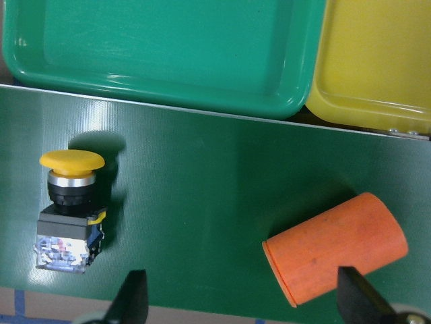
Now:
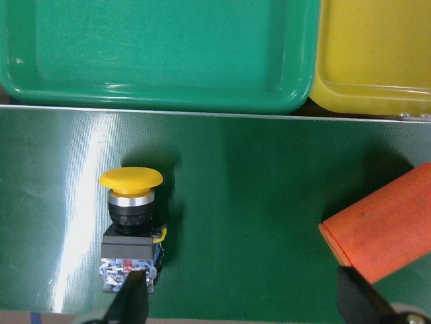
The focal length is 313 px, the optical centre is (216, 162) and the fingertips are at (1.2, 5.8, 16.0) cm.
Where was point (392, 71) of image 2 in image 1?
[388, 88]
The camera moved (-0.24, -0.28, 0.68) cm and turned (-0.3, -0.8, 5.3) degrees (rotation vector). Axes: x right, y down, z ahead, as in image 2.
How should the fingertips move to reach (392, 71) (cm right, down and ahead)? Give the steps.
Match in image 1: (388, 88)
Lens distortion: small
Corrected for the turn = (388, 88) rotated by (0.3, 0.8, -5.3) degrees = (386, 70)
Parallax in x = 386 − 392 = -6 px, too small to triangulate
Depth ≈ 26.4 cm
Right of the camera = (x − centre x) × depth ÷ focal length = (392 − 216) × 26.4 ÷ 313 = 14.8 cm
Down from the camera = (y − centre y) × depth ÷ focal length = (71 − 162) × 26.4 ÷ 313 = -7.7 cm
Offset = (right, down, depth) − fingertips = (14.8, -7.7, 26.4) − (1.2, 5.8, 16.0) = (13.6, -13.5, 10.4) cm
Would closing now pinch that exact spot? no
